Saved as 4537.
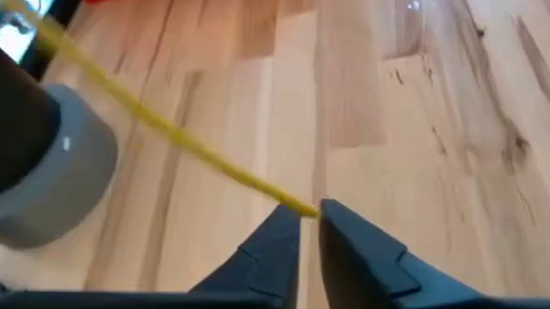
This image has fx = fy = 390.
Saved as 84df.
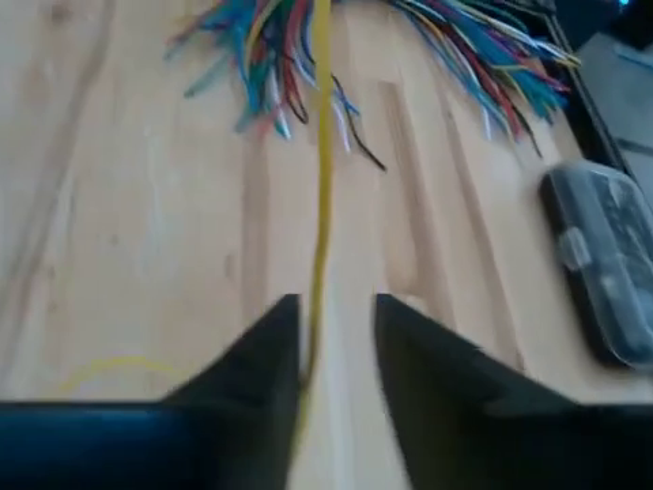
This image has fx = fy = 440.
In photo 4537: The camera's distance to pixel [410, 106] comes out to 30 cm.
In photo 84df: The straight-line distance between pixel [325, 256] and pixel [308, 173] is 6 cm.
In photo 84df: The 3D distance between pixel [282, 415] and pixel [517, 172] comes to 34 cm.
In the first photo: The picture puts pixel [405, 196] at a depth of 26 cm.
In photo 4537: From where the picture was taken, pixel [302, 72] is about 34 cm away.
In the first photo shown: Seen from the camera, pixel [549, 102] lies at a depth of 27 cm.
